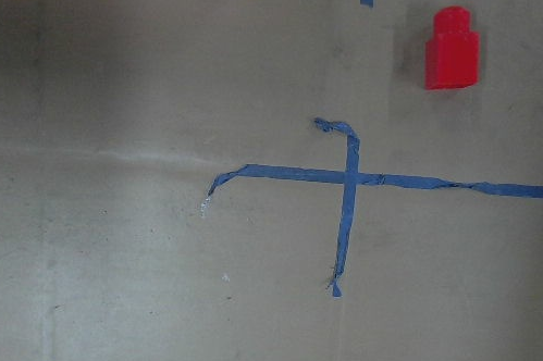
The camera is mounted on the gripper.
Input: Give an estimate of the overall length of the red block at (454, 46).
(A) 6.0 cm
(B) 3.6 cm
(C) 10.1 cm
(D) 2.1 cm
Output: (A) 6.0 cm
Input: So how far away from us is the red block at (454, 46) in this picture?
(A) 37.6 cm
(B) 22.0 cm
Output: (A) 37.6 cm
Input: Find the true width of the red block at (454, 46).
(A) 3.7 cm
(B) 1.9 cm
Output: (A) 3.7 cm
